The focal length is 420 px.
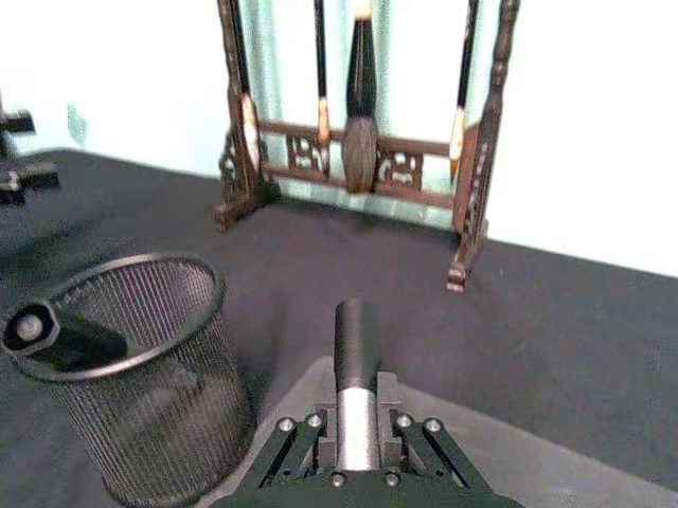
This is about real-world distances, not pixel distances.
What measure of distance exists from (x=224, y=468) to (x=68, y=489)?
80mm

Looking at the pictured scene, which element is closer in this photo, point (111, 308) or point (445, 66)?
point (111, 308)

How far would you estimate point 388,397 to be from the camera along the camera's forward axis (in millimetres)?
148

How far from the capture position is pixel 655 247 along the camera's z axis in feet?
1.132

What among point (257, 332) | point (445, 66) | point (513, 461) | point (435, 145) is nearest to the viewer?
point (513, 461)

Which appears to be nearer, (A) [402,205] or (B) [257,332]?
(B) [257,332]

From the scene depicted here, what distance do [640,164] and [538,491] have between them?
26.4 cm

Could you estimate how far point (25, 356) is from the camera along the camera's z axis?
134 mm

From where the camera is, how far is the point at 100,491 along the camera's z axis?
20.9 cm

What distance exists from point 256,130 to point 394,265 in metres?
0.191

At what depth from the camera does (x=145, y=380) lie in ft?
0.533

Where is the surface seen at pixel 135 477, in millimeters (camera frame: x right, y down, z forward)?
(-91, 101, 187)

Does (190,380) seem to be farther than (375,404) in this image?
Yes

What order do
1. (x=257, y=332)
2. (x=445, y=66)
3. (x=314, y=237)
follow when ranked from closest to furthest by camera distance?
1. (x=257, y=332)
2. (x=445, y=66)
3. (x=314, y=237)

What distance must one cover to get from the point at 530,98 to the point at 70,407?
0.372 meters

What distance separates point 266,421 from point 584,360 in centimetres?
20.8

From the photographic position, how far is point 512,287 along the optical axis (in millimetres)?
342

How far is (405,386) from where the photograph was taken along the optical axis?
0.259m

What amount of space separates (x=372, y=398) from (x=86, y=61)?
690 mm

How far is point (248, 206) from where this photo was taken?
0.470 m

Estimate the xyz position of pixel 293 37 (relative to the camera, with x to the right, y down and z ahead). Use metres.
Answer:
(-0.043, -0.222, 0.425)

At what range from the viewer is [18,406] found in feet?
0.841

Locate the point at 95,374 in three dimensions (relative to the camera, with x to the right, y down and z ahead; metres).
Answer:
(-0.087, 0.043, 0.149)
